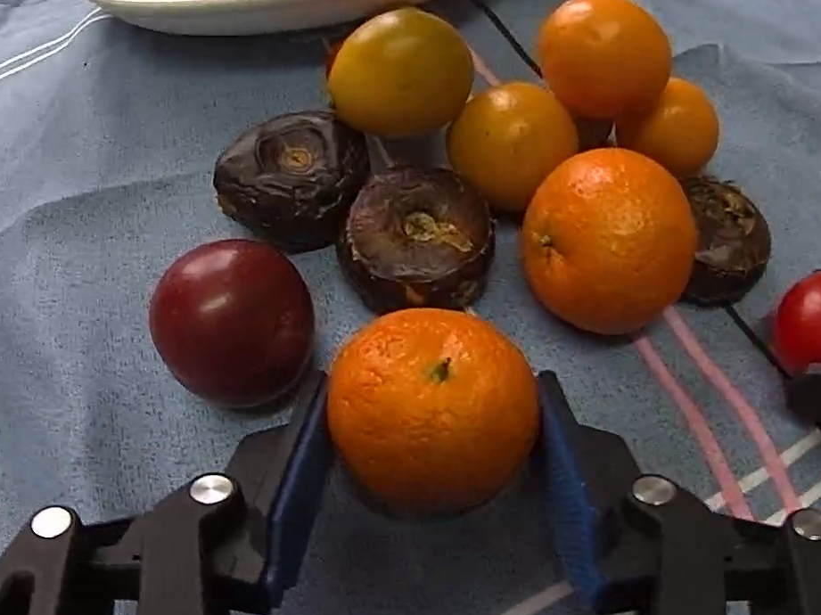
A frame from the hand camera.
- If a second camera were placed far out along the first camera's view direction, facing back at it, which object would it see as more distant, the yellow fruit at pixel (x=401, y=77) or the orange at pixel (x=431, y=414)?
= the orange
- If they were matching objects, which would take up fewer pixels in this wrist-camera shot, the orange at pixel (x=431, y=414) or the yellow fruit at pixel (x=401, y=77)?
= the yellow fruit
